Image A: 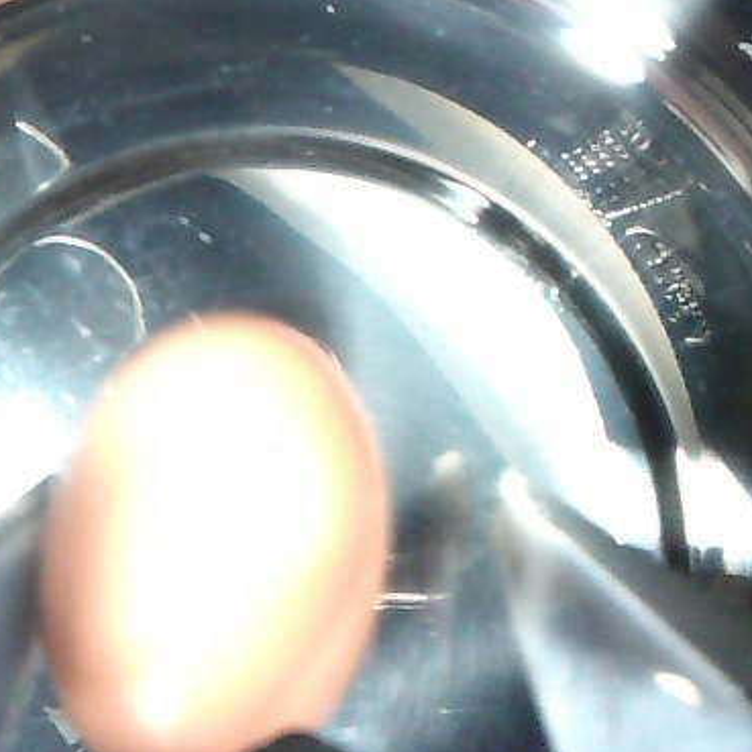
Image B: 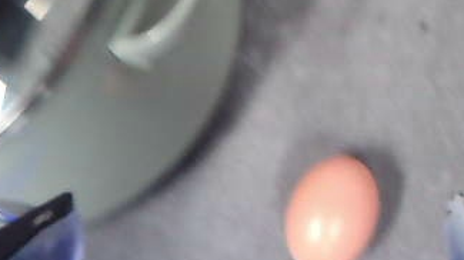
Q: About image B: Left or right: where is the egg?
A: Right.
